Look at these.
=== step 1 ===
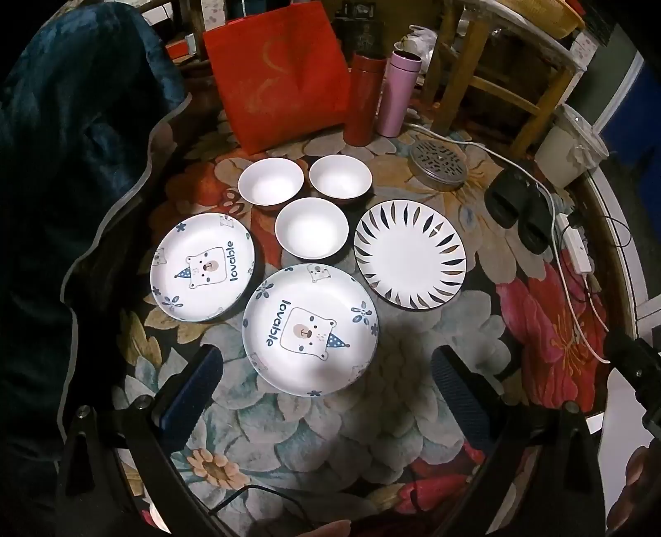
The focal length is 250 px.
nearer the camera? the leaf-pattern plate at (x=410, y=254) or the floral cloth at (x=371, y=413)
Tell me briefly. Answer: The floral cloth is closest.
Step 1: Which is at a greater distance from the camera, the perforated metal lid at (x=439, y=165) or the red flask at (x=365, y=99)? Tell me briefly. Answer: The perforated metal lid is further away.
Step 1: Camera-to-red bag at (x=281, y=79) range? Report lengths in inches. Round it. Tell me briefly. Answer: Estimated at 14 inches.
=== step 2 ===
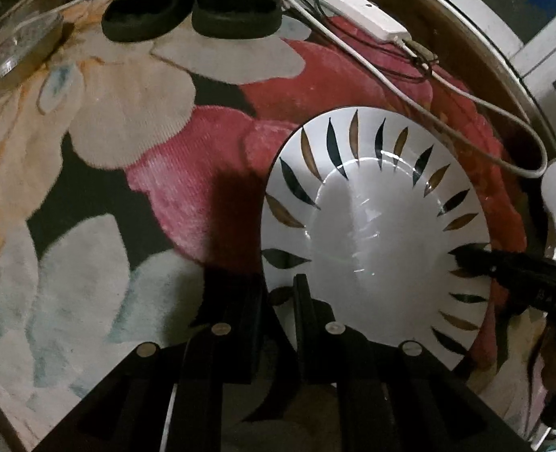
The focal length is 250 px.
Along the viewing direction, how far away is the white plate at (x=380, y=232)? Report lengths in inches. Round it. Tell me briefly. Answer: Approximately 6 inches.
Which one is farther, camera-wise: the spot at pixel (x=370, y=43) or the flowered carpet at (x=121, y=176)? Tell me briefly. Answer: The spot at pixel (x=370, y=43) is further.
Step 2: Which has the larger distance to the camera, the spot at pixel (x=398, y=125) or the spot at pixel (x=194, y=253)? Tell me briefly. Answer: Farther: the spot at pixel (x=398, y=125)
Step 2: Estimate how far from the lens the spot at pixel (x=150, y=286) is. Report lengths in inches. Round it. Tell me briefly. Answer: Roughly 5 inches from the viewpoint.
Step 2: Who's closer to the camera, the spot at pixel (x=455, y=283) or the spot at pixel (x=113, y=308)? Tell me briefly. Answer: The spot at pixel (x=113, y=308) is nearer the lens.
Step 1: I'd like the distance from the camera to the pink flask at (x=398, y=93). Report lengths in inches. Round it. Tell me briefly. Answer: Its depth is about 17 inches.
